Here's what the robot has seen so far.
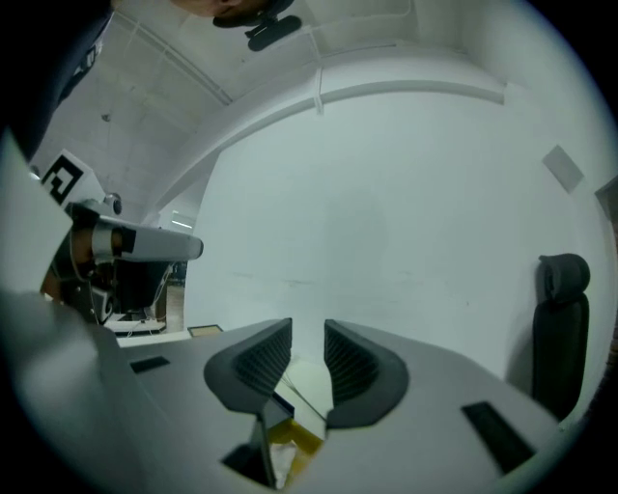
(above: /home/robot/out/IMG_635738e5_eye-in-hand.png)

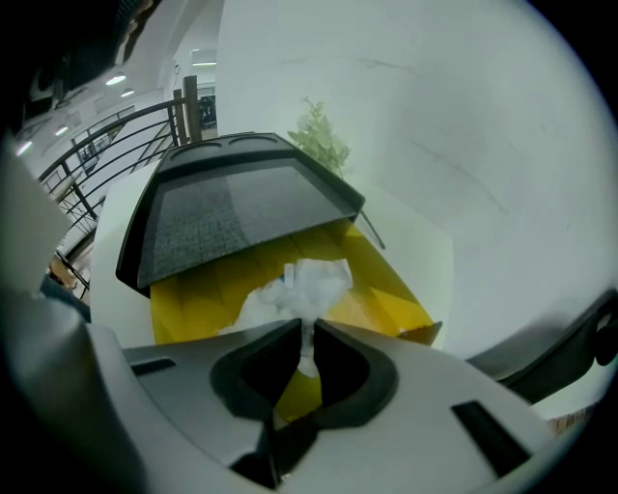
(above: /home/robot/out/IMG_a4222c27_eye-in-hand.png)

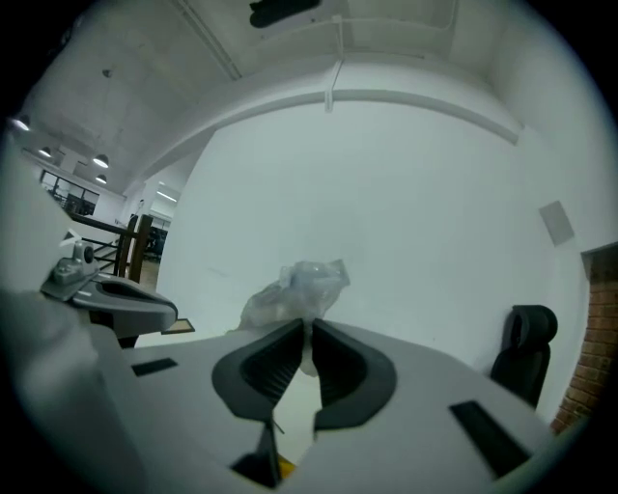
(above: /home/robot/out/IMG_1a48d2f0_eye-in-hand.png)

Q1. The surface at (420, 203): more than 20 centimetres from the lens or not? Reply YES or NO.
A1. YES

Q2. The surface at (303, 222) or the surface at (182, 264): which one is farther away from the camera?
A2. the surface at (182, 264)

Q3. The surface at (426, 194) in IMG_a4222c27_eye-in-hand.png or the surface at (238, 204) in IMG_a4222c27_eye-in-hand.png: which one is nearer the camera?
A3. the surface at (238, 204) in IMG_a4222c27_eye-in-hand.png

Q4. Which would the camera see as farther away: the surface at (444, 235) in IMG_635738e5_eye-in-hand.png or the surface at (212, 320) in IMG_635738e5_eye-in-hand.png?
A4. the surface at (212, 320) in IMG_635738e5_eye-in-hand.png

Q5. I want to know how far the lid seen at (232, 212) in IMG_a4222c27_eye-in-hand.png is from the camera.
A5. 12.1 centimetres

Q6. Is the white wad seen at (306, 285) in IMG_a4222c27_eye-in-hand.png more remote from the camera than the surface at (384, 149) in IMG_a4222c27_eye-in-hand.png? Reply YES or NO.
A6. NO

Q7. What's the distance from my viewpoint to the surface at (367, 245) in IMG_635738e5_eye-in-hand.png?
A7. 44.7 centimetres

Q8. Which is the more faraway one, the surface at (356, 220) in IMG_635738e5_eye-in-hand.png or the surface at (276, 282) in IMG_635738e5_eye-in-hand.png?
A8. the surface at (276, 282) in IMG_635738e5_eye-in-hand.png

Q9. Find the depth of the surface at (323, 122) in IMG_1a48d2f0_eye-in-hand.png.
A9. 60.9 centimetres

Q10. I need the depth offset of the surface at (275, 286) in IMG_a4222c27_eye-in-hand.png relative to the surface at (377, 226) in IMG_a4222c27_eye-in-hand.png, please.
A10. -12.4 centimetres

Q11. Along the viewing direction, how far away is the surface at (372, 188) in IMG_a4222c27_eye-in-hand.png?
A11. 33.3 centimetres

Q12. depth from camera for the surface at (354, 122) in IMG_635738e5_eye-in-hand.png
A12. 56.9 centimetres

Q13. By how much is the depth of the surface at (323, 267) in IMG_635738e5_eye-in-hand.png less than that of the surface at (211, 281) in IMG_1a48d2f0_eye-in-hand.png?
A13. 8.2 centimetres

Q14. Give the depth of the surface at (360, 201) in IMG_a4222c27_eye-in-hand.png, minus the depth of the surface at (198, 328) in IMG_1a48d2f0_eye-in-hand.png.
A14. -40.4 centimetres

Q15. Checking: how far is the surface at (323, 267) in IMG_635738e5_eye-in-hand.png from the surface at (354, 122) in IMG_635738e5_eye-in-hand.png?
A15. 71.4 centimetres

